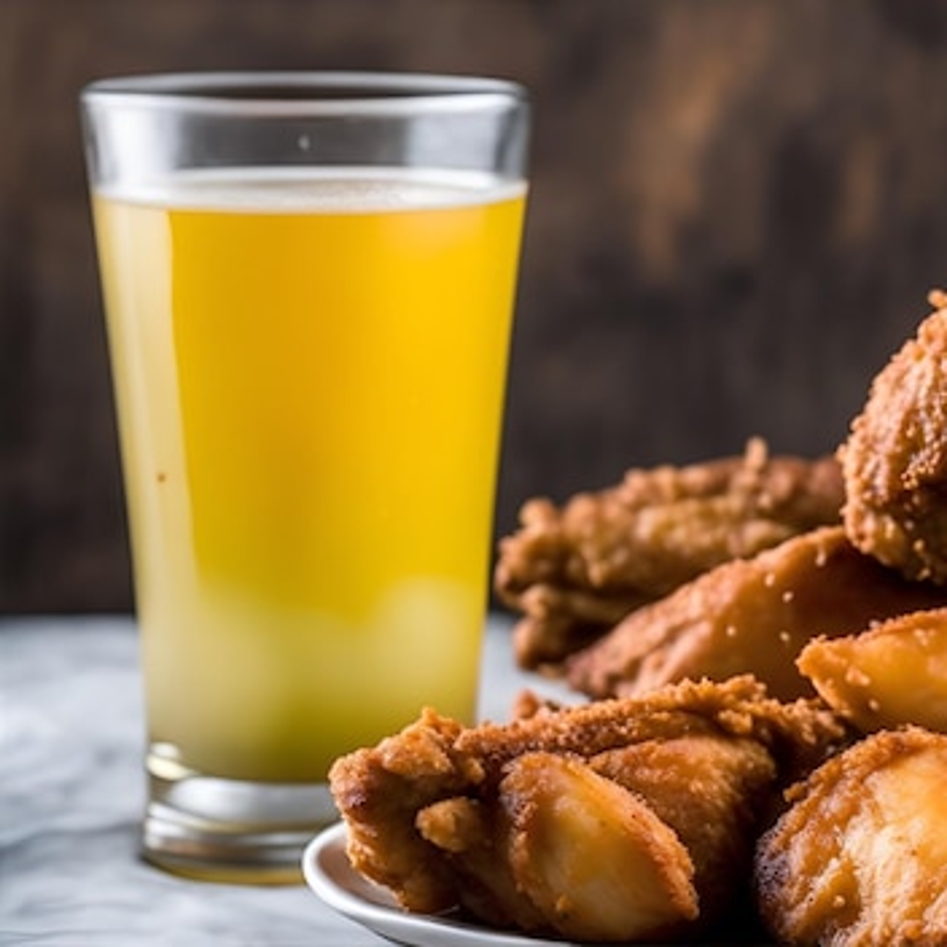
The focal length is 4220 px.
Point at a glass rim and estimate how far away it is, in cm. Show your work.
Pixel: (308, 92)
Edge pixels: (82, 92), (523, 92)
Size in the image = 523 - 82 = 441 px
Actual size: about 8.5 cm
Distance from the camera = focal length * actual size / size in the image = 4220 * 8.5 / 441 = 81.3 cm
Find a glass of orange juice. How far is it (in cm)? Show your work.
Pixel: (299, 421)
Edge pixels: (267, 881), (324, 73)
Size in the image = sqrt((324 - 267)^2 + (881 - 73)^2) = 810 px
Actual size: about 14.9 cm
Distance from the camera = focal length * actual size / size in the image = 4220 * 14.9 / 810 = 77.6 cm
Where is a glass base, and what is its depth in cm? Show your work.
Pixel: (230, 824)
Edge pixels: (146, 813), (337, 819)
Size in the image = sqrt((337 - 146)^2 + (819 - 813)^2) = 191 px
Actual size: about 3.5 cm
Distance from the camera = focal length * actual size / size in the image = 4220 * 3.5 / 191 = 77.3 cm
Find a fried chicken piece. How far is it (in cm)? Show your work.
Pixel: (579, 808)
Edge pixels: (348, 840), (843, 738)
Size in the image = sqrt((843 - 348)^2 + (840 - 738)^2) = 505 px
Actual size: about 7.9 cm
Distance from the camera = focal length * actual size / size in the image = 4220 * 7.9 / 505 = 66.0 cm
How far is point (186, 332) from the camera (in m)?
0.769
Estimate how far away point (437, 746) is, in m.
0.661
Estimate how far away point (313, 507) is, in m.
0.776
